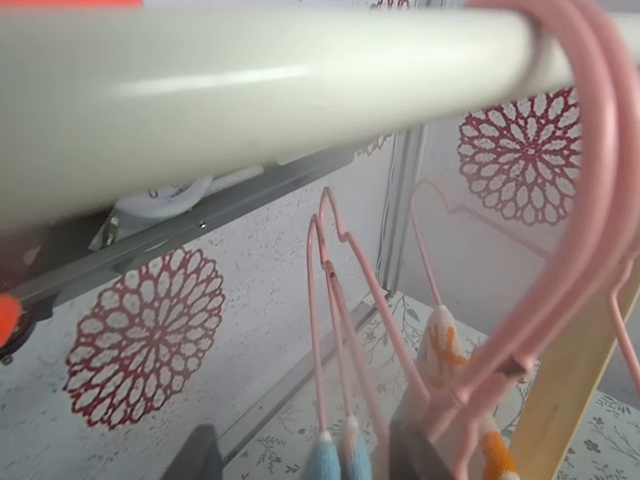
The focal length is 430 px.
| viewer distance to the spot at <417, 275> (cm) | 78.5 |
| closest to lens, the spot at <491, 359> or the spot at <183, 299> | spot at <491, 359> |
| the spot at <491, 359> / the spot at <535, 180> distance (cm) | 61.5 |
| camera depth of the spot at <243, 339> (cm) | 53.5 |
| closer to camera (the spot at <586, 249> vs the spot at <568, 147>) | spot at <586, 249> |
